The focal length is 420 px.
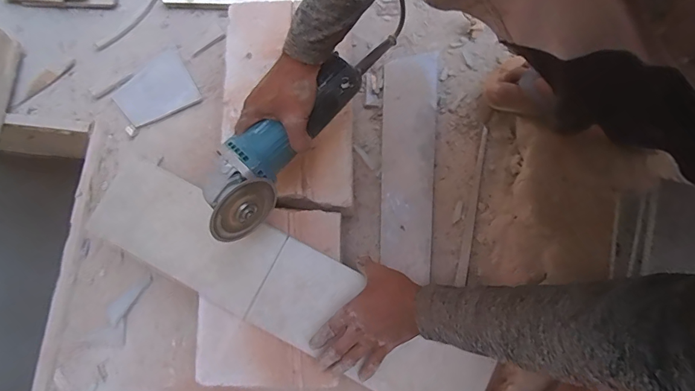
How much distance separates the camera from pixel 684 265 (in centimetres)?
52.8

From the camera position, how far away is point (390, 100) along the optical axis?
694 millimetres

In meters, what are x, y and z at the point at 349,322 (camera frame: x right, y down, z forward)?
(0.002, 0.155, 0.510)

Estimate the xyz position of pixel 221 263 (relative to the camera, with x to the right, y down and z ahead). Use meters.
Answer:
(-0.177, 0.096, 0.590)

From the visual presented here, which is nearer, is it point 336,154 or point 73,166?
point 336,154

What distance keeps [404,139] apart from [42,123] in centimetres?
61.5

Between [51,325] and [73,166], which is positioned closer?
[51,325]

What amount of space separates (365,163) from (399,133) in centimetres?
7.4

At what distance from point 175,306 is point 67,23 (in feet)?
1.773

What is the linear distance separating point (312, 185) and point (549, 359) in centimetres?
38.4

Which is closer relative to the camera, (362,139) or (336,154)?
(336,154)

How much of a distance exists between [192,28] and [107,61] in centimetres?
15.9

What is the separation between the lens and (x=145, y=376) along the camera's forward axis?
644 mm

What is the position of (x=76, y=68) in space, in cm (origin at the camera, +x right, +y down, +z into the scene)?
(-47.5, -22.3, 73.5)

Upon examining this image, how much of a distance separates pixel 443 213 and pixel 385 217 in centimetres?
9.5

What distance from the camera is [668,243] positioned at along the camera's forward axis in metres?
0.531

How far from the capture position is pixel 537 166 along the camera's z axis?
598 millimetres

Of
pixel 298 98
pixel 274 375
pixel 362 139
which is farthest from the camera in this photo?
pixel 362 139

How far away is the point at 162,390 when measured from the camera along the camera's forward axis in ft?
2.095

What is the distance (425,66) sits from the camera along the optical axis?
0.707 meters

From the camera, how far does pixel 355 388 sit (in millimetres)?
620

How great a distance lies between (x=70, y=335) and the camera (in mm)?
652

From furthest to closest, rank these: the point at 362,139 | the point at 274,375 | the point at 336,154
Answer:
the point at 362,139 > the point at 336,154 > the point at 274,375
